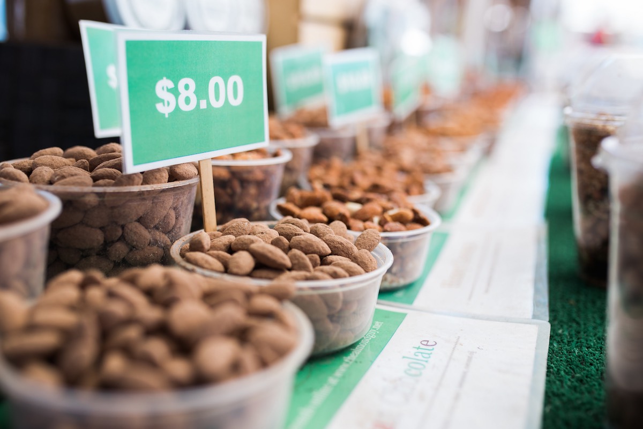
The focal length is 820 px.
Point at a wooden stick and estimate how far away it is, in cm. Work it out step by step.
Location: (208, 195)
Edge pixels: (204, 160), (210, 231)
Size in the image = √((210 - 204)² + (231 - 160)²) = 71 px
Real size ≈ 4.6 cm
Distance from the camera = focal length × real size / size in the image = 820 × 4.6 / 71 = 53.1 cm
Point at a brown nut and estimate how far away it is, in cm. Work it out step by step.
Location: (270, 256)
Edge pixels: (250, 246), (292, 265)
Size in the image = √((292 - 250)² + (265 - 246)²) = 46 px
Real size ≈ 2.5 cm
Distance from the camera = focal length × real size / size in the image = 820 × 2.5 / 46 = 44.6 cm
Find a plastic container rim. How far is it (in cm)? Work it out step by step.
Location: (299, 283)
Edge pixels: (171, 257), (382, 274)
Size in the image = √((382 - 171)² + (274 - 257)²) = 212 px
Real size ≈ 11.4 cm
Distance from the camera = focal length × real size / size in the image = 820 × 11.4 / 212 = 44.1 cm
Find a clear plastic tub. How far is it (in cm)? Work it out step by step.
Location: (325, 300)
Edge pixels: (174, 260), (373, 310)
Size in the image = √((373 - 174)² + (310 - 260)²) = 205 px
Real size ≈ 11.3 cm
Distance from the camera = focal length × real size / size in the image = 820 × 11.3 / 205 = 45.2 cm
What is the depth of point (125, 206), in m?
0.455
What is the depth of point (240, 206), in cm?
60.0
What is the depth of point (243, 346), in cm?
36.7
